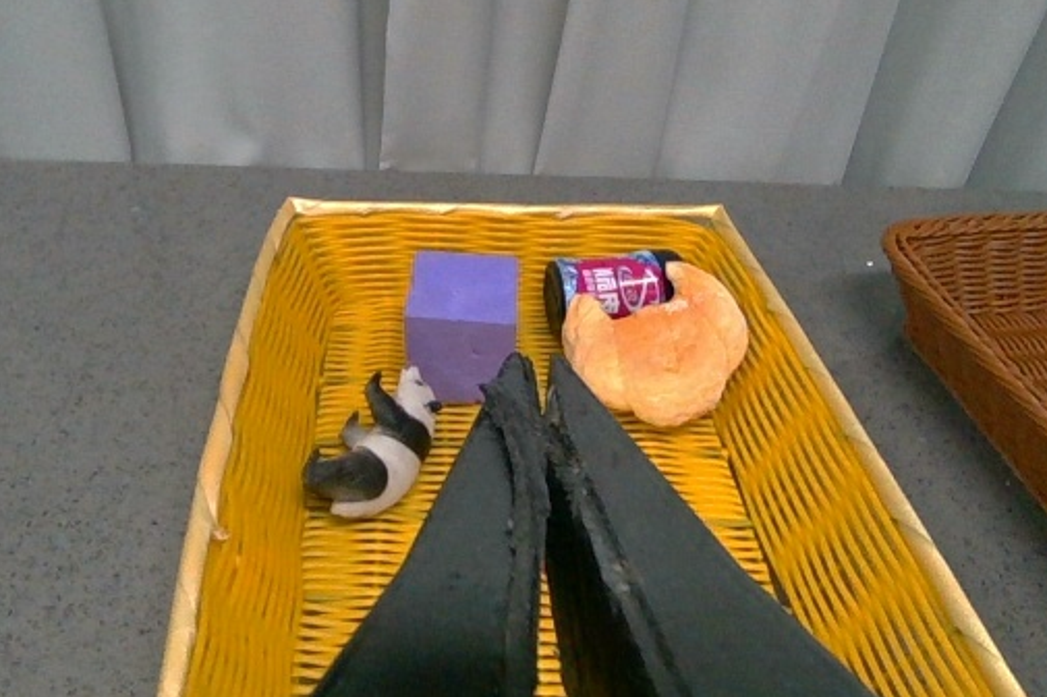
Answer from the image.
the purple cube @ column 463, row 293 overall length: 3.1 inches.
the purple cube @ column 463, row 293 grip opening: 2.2 inches.
